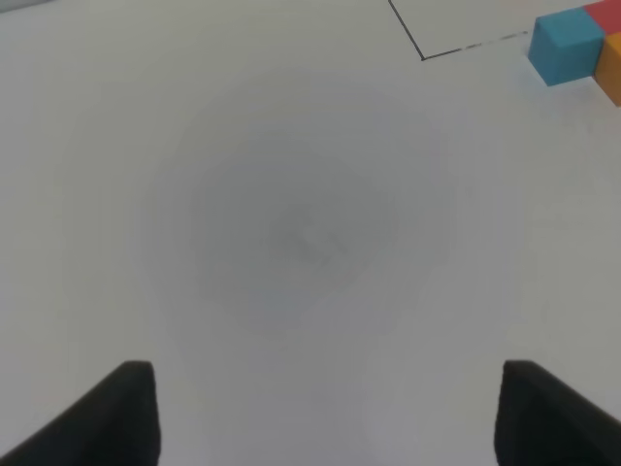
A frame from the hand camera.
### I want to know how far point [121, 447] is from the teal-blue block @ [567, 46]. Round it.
Approx. 42cm.

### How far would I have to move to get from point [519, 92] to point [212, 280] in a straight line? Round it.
Approx. 27cm.

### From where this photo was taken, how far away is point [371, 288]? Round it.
Approx. 35cm.

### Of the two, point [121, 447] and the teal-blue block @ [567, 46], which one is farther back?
The teal-blue block @ [567, 46].

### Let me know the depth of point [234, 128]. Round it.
Approx. 45cm.

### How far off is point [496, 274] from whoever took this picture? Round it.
Approx. 35cm.

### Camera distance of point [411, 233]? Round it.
Approx. 37cm.

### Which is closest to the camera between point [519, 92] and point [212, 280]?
Point [212, 280].

